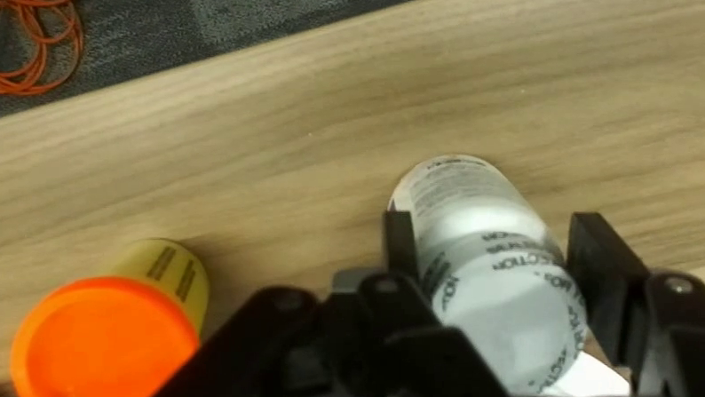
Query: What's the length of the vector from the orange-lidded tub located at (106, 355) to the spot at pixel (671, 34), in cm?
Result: Approximately 20.6 centimetres
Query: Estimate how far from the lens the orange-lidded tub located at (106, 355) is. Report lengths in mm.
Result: Approximately 191 millimetres
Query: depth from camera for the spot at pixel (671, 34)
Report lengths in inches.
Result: Approximately 8.4 inches
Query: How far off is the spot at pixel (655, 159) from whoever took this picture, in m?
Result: Approximately 0.228 metres
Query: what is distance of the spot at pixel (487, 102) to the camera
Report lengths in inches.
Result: Approximately 8.7 inches
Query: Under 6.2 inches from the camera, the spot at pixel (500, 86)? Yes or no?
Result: No
